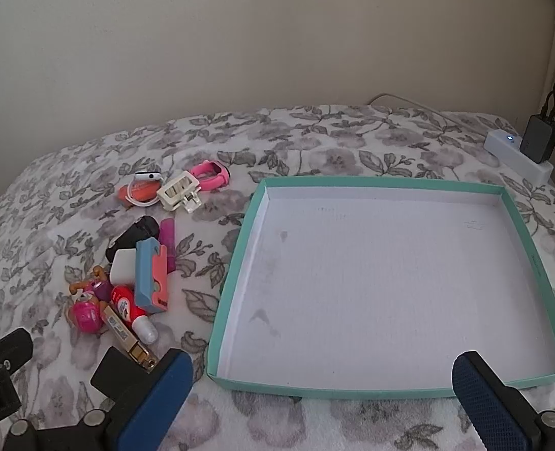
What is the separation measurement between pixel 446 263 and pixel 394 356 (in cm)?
11.3

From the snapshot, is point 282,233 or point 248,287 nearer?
point 248,287

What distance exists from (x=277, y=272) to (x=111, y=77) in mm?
641

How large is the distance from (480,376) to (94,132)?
2.902ft

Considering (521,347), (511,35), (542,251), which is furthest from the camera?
(511,35)

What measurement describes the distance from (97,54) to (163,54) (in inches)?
7.40

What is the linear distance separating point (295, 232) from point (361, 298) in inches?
4.13

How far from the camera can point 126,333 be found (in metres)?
0.253

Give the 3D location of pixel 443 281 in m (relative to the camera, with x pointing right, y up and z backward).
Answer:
(0.153, -0.050, -0.256)

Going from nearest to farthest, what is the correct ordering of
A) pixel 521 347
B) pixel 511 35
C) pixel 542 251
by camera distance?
1. pixel 521 347
2. pixel 542 251
3. pixel 511 35

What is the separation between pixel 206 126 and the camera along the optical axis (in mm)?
578

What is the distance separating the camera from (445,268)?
0.267 metres

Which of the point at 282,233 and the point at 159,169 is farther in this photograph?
the point at 159,169

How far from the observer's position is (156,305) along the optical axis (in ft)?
0.887

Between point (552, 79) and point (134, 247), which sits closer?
point (134, 247)

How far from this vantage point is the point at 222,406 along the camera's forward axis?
213 millimetres

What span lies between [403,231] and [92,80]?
2.492 ft

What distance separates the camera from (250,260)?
0.312 meters

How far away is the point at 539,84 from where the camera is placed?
0.443m

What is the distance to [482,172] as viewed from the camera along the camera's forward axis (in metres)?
0.368

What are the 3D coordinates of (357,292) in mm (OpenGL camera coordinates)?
(70, -59, -266)

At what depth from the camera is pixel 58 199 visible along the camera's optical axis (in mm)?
517

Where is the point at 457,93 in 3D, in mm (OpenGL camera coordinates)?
(347, 279, -515)
